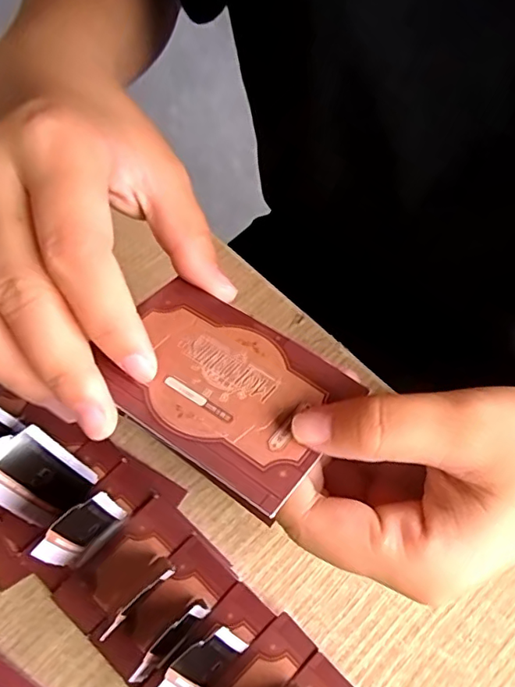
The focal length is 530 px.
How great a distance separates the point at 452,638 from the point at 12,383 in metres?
0.19

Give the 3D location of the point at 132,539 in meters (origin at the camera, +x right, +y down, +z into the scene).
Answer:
(-0.051, 0.081, 0.215)

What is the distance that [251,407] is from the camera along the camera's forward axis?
16.3cm

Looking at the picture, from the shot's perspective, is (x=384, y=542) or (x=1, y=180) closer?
(x=384, y=542)

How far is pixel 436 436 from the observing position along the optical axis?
0.14m

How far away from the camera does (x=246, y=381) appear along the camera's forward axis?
0.554ft

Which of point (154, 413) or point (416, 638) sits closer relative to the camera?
point (154, 413)

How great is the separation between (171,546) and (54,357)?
100 mm

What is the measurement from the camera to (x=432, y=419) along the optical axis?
138mm

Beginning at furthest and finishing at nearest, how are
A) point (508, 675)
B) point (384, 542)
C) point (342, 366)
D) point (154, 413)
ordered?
point (342, 366) > point (508, 675) > point (154, 413) > point (384, 542)

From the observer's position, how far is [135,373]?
0.16 m

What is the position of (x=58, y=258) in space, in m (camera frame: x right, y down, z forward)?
(-0.052, -0.021, 0.149)

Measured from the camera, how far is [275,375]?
171 mm

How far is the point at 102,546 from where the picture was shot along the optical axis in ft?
0.70

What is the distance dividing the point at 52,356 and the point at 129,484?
0.09 m

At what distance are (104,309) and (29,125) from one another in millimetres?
55

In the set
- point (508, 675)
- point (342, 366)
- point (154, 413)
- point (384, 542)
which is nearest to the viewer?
point (384, 542)

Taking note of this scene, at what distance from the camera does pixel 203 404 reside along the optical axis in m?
0.16

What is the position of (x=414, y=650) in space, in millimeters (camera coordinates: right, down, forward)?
(62, 123, 194)

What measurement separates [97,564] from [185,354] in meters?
0.10

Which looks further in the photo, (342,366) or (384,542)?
(342,366)

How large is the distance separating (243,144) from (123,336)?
143.7 centimetres

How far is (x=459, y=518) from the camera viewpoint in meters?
0.13
